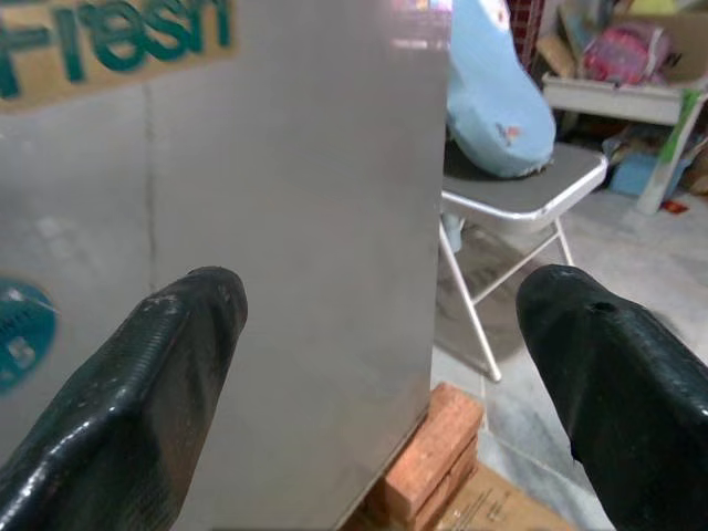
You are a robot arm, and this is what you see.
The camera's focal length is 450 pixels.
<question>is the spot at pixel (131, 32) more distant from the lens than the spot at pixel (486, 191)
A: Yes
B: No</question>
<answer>B</answer>
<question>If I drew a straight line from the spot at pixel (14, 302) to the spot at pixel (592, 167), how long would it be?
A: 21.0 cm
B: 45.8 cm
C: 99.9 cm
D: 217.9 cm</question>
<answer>C</answer>
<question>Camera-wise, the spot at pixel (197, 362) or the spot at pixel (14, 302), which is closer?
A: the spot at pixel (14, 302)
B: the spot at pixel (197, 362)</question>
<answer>B</answer>
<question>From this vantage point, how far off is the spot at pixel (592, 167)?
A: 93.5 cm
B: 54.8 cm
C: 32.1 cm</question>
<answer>A</answer>
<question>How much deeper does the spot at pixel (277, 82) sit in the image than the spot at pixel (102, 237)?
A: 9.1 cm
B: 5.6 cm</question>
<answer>B</answer>
